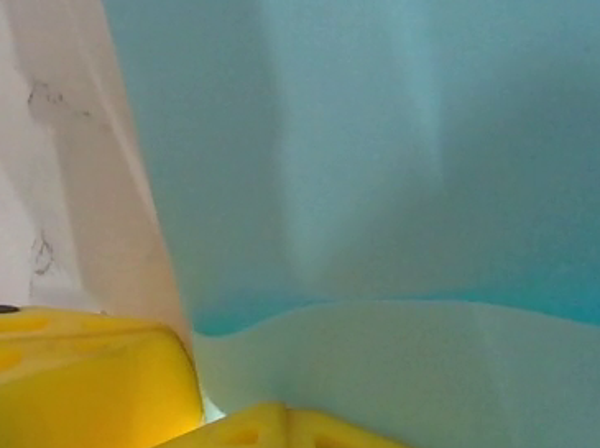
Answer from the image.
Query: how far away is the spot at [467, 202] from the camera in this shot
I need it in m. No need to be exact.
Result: 0.07
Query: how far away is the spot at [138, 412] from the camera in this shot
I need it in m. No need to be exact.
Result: 0.09
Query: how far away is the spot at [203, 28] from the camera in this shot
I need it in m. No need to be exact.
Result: 0.09
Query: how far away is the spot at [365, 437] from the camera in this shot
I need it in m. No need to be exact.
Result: 0.08
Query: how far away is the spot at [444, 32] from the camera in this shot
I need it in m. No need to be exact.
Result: 0.06
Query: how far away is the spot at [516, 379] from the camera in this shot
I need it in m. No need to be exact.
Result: 0.07
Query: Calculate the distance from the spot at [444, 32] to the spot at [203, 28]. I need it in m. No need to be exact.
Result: 0.04
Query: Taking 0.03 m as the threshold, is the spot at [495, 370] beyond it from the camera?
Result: Yes
